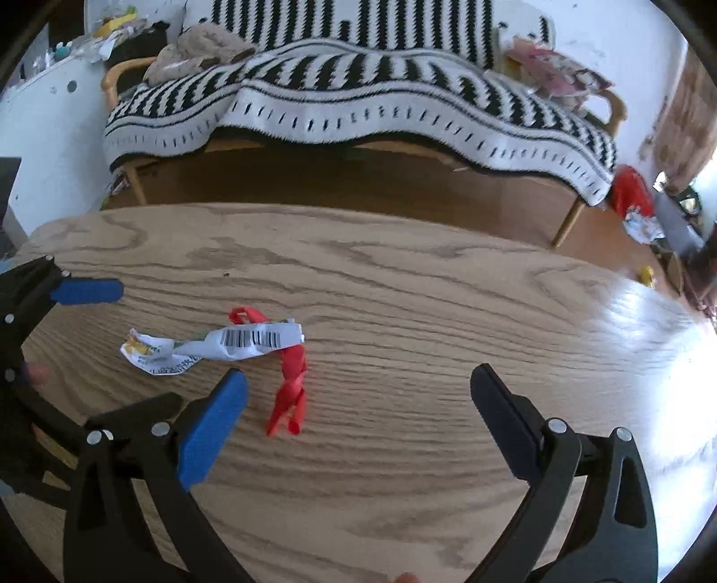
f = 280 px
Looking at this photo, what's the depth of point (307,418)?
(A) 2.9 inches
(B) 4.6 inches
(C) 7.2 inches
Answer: (B) 4.6 inches
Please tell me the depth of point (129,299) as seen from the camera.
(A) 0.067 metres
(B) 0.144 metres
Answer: (B) 0.144 metres
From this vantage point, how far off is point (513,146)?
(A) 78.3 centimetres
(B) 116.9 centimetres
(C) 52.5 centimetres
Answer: (C) 52.5 centimetres
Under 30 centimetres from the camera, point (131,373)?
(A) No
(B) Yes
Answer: (B) Yes
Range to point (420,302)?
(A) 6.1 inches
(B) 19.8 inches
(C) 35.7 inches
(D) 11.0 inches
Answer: (A) 6.1 inches
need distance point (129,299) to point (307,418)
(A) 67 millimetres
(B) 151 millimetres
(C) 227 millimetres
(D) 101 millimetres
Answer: (B) 151 millimetres
